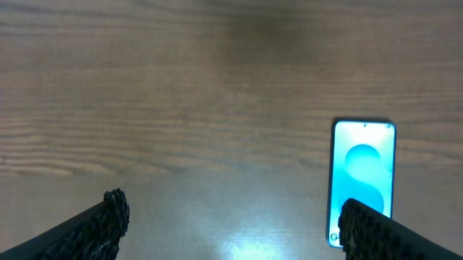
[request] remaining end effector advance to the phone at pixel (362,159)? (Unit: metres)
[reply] 0.173
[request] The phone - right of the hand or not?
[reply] Yes.
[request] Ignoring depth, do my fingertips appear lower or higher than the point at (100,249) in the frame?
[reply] Higher.
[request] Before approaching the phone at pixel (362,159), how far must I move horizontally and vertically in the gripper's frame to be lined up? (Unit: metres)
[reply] 0.161 right, 0.087 down
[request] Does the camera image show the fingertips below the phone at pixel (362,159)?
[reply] Yes.
